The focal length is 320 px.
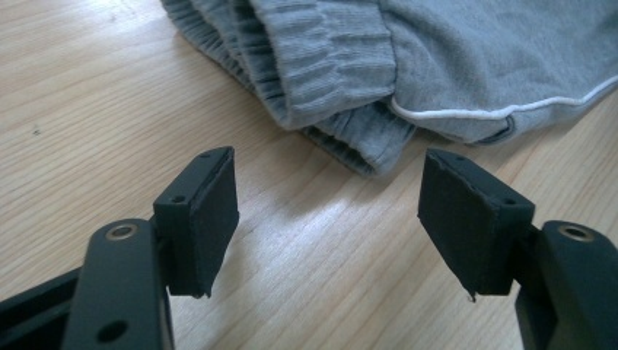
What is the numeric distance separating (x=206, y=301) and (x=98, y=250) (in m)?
0.056

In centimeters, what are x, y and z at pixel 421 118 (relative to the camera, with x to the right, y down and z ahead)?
(4.1, -2.0, 11.4)

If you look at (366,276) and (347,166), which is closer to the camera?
(366,276)

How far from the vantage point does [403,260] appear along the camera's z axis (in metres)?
0.124

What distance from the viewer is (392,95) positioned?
0.387ft

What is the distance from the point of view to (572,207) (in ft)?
0.466

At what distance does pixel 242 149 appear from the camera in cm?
14.2

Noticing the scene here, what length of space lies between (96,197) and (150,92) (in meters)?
0.057

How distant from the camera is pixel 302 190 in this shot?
0.442ft

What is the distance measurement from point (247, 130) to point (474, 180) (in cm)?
10.0

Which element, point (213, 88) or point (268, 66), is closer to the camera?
point (268, 66)

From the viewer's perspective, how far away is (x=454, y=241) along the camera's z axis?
0.084 meters

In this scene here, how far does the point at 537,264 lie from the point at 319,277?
7.1cm

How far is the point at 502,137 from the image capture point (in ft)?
0.450

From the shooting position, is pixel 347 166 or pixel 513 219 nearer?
pixel 513 219

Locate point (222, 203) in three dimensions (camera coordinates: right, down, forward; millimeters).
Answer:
(-24, 8, 88)

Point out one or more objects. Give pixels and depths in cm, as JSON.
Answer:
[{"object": "grey shorts", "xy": [408, 66], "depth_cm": 11.3}]

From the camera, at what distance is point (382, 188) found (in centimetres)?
13.8
